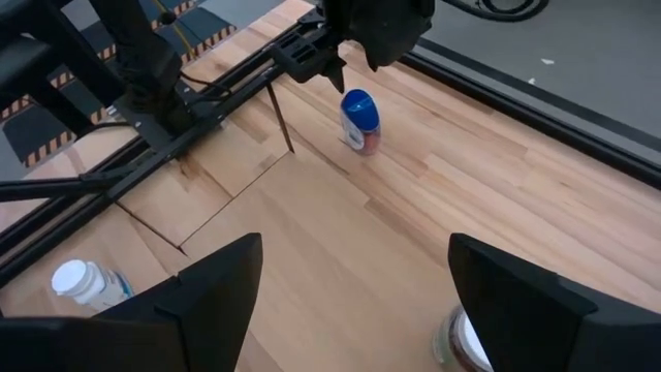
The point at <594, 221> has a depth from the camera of 42.2 cm.
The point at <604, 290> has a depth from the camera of 38.0 cm.
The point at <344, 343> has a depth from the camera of 34.9 cm.
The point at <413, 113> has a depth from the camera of 55.2 cm.
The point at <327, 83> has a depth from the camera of 61.7 cm.
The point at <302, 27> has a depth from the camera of 68.4 cm.
